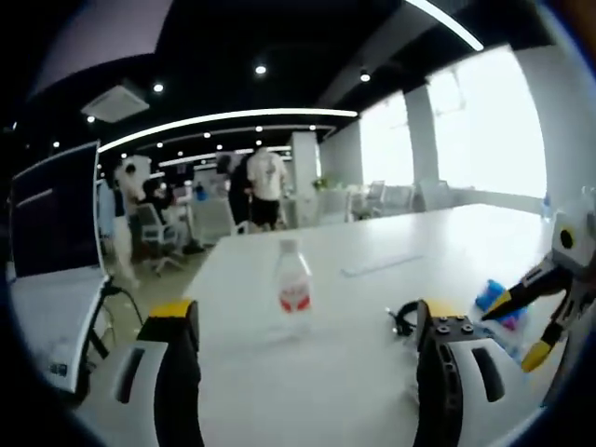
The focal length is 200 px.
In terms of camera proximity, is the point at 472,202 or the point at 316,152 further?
the point at 316,152

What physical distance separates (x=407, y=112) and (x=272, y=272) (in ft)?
11.339

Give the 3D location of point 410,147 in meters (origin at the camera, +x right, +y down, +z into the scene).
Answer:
(1.794, -1.220, 2.902)

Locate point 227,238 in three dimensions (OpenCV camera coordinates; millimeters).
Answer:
(-409, 106, 974)

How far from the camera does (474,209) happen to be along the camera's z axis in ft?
4.061

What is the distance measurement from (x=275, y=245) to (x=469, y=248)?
79.5 centimetres

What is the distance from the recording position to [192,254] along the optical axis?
9.836ft

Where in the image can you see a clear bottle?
(292, 291)

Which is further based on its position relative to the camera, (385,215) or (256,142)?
(256,142)

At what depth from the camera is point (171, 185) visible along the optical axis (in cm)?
278.9

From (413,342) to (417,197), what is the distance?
2563 mm

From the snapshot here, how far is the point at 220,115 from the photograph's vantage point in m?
3.300

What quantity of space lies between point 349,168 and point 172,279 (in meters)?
4.675

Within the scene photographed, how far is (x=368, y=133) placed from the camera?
4.041 meters

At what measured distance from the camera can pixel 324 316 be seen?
0.348 m

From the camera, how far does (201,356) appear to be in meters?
0.230

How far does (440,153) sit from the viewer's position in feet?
7.417

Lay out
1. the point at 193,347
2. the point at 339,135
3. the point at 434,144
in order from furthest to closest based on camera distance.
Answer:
1. the point at 339,135
2. the point at 434,144
3. the point at 193,347
